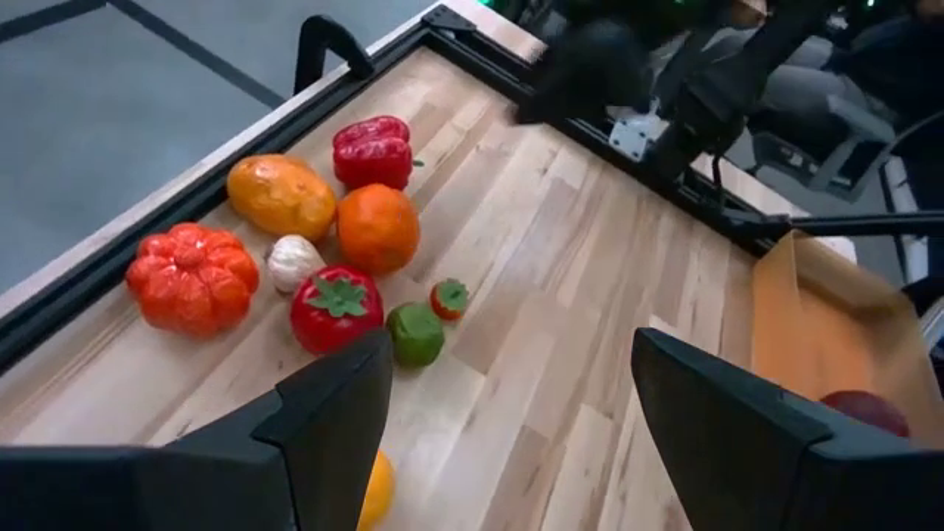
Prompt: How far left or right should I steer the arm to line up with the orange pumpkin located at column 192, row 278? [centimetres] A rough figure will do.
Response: 20 left

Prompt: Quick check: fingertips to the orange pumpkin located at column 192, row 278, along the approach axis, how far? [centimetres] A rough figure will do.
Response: 20

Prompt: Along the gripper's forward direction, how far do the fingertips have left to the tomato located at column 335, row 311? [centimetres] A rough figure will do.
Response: 20

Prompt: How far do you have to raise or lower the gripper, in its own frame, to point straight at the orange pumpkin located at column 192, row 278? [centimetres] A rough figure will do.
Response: 6 down

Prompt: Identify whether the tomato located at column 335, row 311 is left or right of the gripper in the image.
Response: left

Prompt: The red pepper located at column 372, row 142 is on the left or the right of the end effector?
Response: left

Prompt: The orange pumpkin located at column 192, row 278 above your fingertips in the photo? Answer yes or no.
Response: Yes

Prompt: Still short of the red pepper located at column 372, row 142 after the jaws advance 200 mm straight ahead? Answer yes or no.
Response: Yes

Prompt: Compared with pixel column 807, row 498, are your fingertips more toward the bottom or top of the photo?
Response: Top

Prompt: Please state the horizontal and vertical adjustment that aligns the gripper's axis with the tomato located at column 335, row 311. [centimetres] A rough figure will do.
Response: 11 left / 8 down

